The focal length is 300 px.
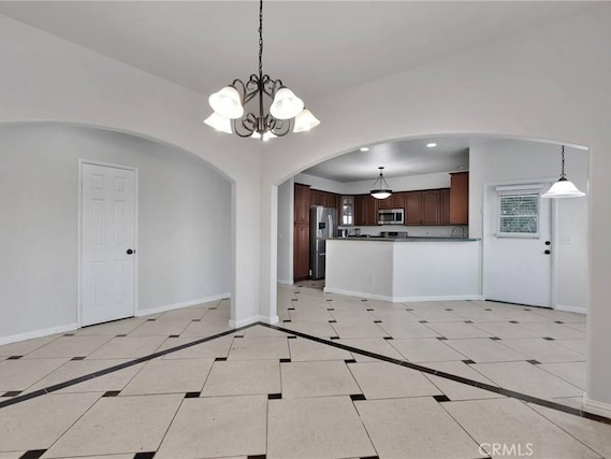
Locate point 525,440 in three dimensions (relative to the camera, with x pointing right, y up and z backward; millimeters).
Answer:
(1383, -1324, -1879)

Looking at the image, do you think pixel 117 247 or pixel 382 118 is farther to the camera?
pixel 117 247

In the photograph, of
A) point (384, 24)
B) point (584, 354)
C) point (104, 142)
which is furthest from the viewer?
point (104, 142)

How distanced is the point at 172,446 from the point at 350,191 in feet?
27.6

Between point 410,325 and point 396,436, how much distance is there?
242 centimetres

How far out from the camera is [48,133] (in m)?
3.65

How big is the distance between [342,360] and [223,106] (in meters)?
2.53

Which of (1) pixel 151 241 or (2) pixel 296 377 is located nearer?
(2) pixel 296 377

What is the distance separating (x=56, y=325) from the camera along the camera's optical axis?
148 inches

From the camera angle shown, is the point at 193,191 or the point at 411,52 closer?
the point at 411,52

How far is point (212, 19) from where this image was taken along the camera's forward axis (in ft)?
7.96

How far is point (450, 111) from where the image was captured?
2.90 m

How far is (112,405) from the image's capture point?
2.23 metres

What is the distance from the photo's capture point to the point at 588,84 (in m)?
2.25

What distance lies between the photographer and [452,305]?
17.1 ft

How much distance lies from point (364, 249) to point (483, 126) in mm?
3546

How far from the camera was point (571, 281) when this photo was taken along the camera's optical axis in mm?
4876

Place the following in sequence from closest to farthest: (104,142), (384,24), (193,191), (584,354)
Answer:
(384,24) < (584,354) < (104,142) < (193,191)

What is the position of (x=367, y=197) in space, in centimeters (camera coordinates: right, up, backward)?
(187, 97, -901)

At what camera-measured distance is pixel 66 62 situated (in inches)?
106

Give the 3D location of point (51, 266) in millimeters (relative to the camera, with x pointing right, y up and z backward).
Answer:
(-3153, -453, -3712)

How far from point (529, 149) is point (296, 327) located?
196 inches

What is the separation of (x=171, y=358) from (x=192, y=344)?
15.4 inches
